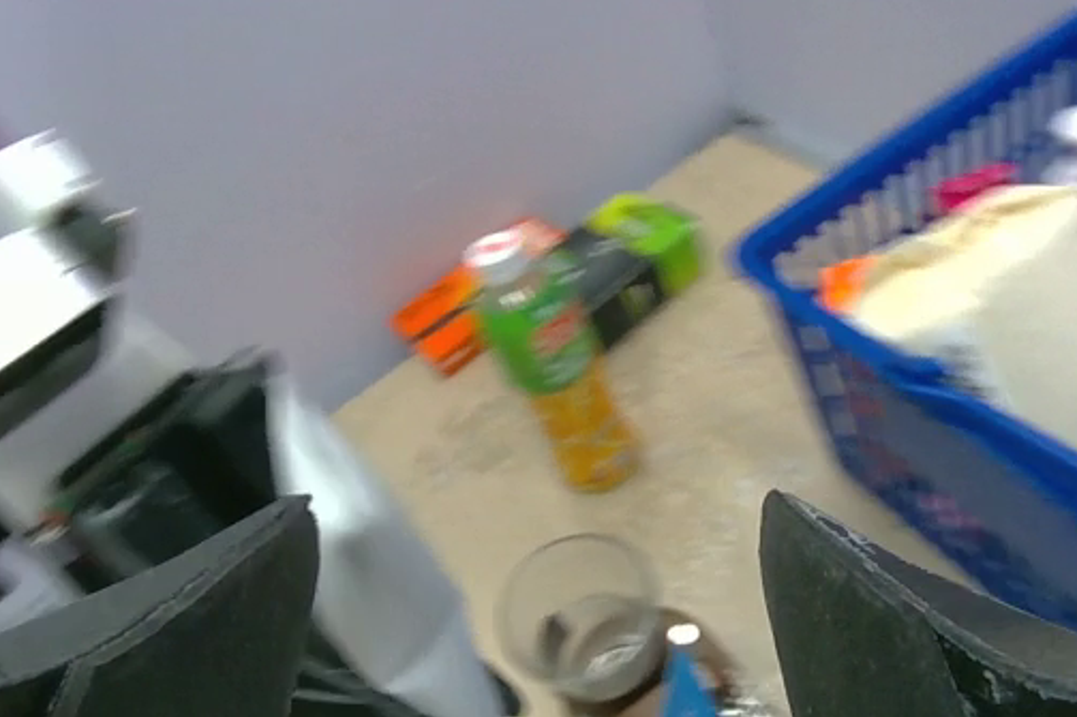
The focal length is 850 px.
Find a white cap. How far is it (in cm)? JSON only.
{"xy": [499, 257], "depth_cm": 48.8}
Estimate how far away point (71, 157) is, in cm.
61.3
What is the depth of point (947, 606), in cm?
9.1
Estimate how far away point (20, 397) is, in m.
0.191
